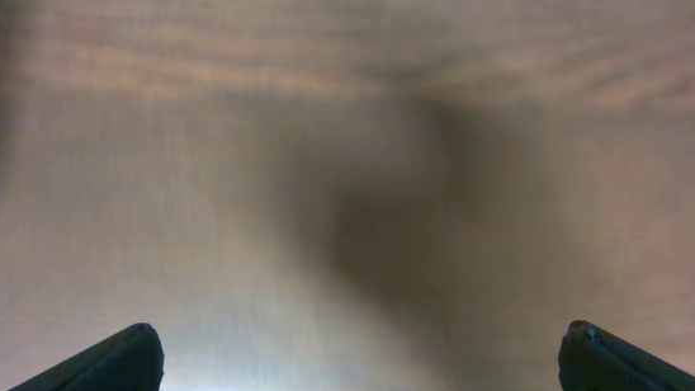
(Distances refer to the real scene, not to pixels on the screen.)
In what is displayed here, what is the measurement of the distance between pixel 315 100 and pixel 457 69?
98 millimetres

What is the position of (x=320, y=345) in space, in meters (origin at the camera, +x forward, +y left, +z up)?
(0.221, 0.015, -0.081)

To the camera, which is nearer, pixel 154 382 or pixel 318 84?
pixel 154 382

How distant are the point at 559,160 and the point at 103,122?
28.3 cm

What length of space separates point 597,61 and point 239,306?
28.6 cm

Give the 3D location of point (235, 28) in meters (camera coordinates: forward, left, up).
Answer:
(0.272, 0.073, 0.109)

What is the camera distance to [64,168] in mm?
239

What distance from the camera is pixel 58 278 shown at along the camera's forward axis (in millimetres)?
222

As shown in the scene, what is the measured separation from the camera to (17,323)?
8.45 inches

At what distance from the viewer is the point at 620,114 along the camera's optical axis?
0.895 ft

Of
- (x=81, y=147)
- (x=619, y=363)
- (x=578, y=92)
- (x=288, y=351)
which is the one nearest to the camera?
(x=619, y=363)

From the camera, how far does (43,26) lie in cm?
26.4

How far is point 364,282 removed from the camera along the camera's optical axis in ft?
0.759

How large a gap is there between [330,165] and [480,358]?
0.139m

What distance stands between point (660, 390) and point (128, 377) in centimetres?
9.7

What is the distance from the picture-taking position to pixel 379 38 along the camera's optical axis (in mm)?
277

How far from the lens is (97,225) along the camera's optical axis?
23.1 centimetres

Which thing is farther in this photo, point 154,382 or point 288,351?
point 288,351

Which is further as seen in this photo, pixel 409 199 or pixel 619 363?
pixel 409 199

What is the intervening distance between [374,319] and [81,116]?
210 millimetres

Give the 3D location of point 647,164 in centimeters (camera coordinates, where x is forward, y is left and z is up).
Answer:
(26.4, -19.7, 2.0)

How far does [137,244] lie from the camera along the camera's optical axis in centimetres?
23.0

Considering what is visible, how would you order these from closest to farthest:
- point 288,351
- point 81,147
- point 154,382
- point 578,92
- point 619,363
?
1. point 619,363
2. point 154,382
3. point 288,351
4. point 81,147
5. point 578,92
